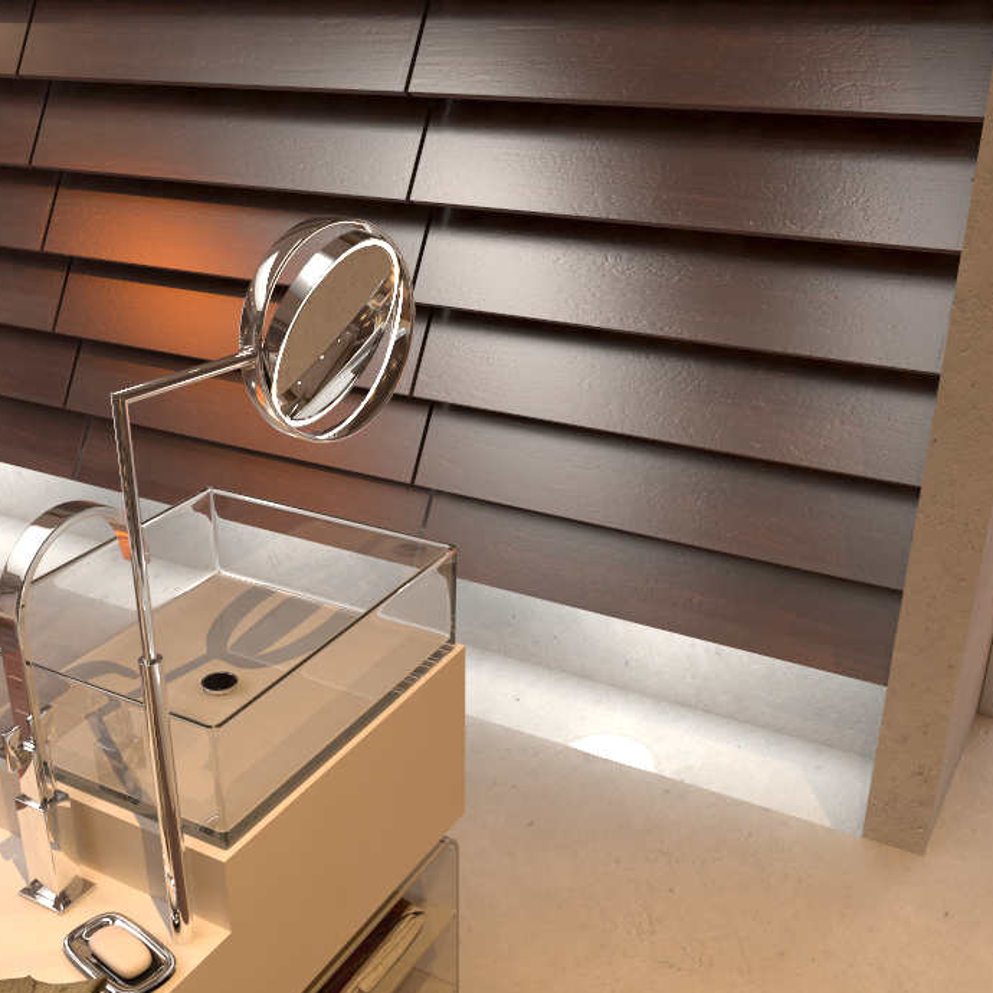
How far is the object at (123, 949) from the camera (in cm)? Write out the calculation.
Edge pixels: (95, 931), (144, 972)
Physical size ≈ 5.4 cm
Size in the image = sqrt((144 - 95)^2 + (972 - 931)^2) = 64 px
Focal length ≈ 1280 px
Depth = focal length * physical size / size in the image = 1280 * 5.4 / 64 = 108.0 cm
